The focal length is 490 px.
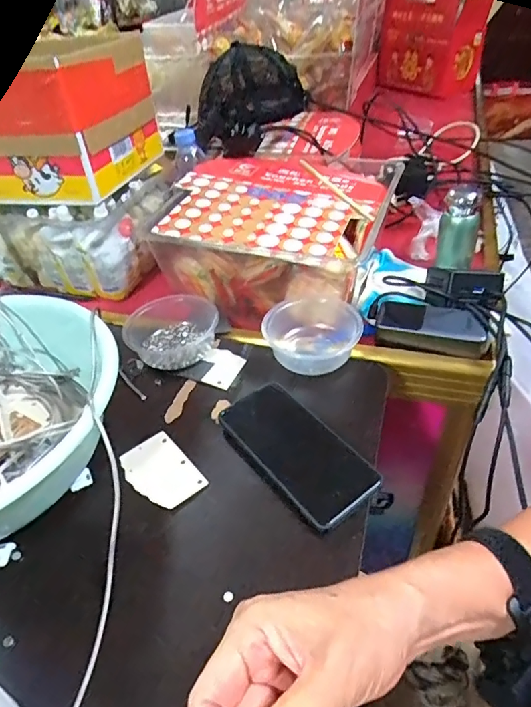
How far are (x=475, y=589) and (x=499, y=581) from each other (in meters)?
0.02

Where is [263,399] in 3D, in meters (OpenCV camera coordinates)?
(-0.002, 0.048, 0.508)

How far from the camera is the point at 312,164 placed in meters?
0.77

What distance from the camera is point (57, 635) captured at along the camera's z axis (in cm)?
37.6

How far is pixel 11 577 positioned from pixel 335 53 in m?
1.00

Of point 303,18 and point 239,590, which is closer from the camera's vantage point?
point 239,590

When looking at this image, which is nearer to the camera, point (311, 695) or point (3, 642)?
point (311, 695)

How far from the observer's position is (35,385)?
1.823 ft

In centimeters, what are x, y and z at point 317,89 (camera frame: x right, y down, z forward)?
(11.0, -55.9, 103.5)

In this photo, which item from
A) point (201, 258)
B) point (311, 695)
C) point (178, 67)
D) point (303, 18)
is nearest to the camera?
point (311, 695)

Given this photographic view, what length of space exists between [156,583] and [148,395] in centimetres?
21.8

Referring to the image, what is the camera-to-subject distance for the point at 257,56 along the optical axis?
0.77 meters

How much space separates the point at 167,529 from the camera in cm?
42.8

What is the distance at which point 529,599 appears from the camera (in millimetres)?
283

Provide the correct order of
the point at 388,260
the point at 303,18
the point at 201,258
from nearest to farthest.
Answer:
the point at 201,258
the point at 388,260
the point at 303,18

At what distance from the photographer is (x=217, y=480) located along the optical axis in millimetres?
461

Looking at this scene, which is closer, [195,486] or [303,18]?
[195,486]

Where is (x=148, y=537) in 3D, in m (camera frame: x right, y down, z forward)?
(-0.101, 0.159, 0.422)

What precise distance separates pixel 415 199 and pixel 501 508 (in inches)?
24.39

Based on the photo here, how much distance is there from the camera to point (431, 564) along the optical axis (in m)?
0.27

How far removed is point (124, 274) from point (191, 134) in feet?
0.78

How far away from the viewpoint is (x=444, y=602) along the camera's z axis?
0.857ft

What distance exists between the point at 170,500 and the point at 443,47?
1.34 m
